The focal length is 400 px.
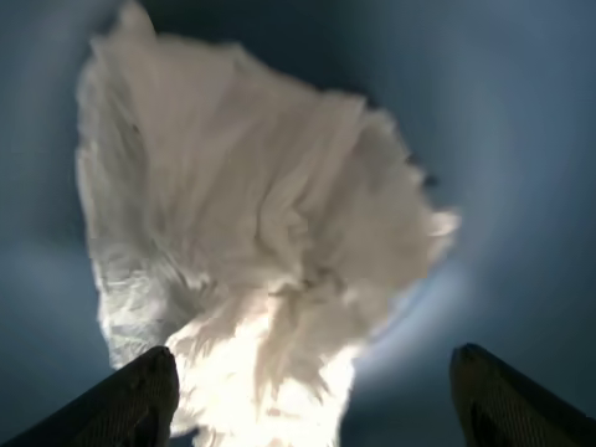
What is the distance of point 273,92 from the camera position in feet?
0.345

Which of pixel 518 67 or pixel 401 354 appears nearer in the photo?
pixel 518 67

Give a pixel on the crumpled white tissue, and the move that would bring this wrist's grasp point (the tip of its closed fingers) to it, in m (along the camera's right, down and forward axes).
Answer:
(258,236), offset (-0.012, -0.030, 0.011)

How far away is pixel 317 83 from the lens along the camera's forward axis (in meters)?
0.111

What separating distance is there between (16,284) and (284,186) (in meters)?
0.079

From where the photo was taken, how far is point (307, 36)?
0.107 meters

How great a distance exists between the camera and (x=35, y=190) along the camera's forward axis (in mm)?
111

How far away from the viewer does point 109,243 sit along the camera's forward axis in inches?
4.42

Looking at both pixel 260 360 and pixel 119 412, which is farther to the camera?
pixel 260 360

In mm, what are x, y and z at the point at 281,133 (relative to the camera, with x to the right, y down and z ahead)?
(-4, -23, 105)

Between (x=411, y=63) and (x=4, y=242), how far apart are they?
0.120 meters

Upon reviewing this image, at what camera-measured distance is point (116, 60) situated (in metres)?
0.099

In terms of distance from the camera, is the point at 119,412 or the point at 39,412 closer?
the point at 119,412

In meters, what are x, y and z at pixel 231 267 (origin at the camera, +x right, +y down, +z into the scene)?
(-0.017, 0.012, 0.106)

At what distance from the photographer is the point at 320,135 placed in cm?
10.5

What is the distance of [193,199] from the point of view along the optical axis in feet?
0.344

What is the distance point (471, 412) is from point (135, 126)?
10.0 centimetres
